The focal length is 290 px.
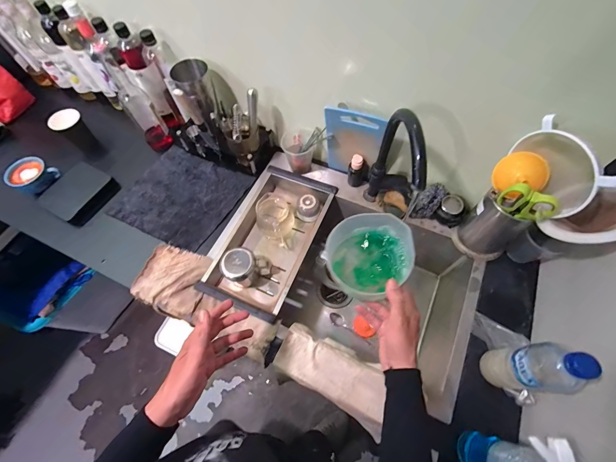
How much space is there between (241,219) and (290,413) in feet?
3.458

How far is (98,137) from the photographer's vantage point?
38.61 inches

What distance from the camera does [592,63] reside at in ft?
1.907

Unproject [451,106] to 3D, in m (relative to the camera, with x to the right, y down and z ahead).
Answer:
(0.382, -0.330, 0.767)

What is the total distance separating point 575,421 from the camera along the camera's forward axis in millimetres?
420

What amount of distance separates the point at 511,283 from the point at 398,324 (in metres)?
0.380

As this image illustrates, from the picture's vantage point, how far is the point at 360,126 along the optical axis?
60.3 cm

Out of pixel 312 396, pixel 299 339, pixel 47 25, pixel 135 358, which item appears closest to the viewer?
pixel 299 339

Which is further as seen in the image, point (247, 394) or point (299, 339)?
point (247, 394)

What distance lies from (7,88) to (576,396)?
1.599 metres

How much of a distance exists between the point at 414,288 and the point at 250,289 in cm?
48.5

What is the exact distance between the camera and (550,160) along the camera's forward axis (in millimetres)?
524

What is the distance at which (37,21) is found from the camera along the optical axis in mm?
796

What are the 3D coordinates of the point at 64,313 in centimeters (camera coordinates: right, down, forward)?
(-128.1, 43.6, 151.7)

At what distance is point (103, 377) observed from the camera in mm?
1445

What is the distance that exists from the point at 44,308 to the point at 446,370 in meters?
1.366

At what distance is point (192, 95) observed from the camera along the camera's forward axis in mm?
676

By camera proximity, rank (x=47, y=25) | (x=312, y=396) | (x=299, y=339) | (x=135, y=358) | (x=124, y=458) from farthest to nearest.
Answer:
(x=135, y=358)
(x=312, y=396)
(x=47, y=25)
(x=299, y=339)
(x=124, y=458)

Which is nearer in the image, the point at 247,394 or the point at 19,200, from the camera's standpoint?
the point at 19,200

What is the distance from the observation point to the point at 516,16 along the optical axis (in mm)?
641

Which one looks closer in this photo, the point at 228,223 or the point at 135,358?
the point at 228,223

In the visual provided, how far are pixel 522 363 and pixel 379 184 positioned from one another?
425mm

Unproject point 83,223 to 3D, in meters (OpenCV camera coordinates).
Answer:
(-0.594, -0.021, 0.764)
